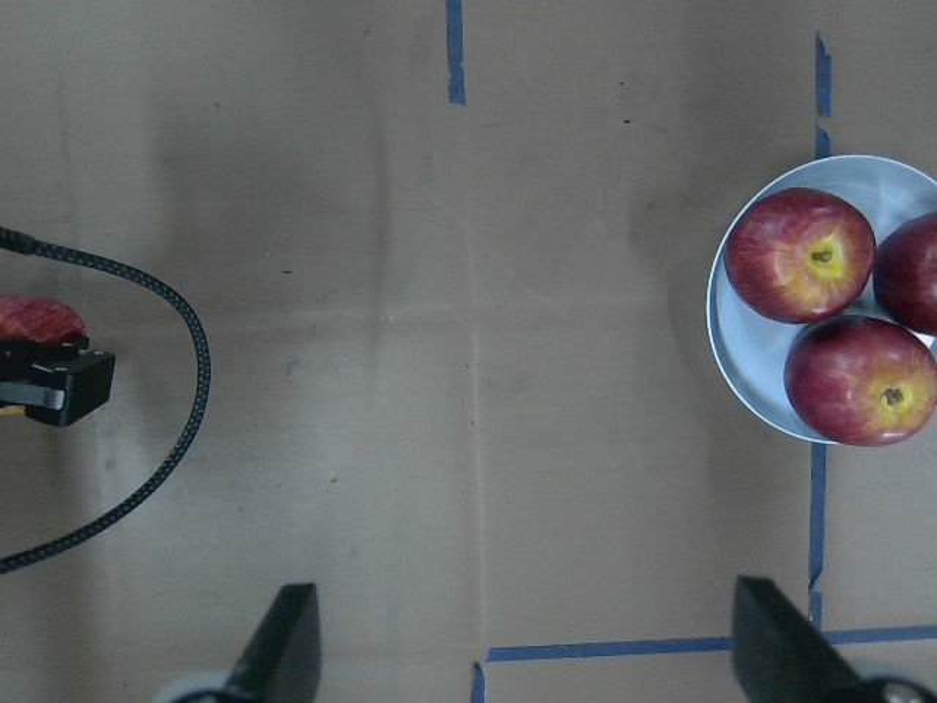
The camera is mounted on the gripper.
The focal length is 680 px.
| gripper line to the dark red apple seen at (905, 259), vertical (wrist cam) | up by 90mm |
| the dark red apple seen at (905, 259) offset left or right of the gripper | right by 241mm |
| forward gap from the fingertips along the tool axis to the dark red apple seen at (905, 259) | 244mm |
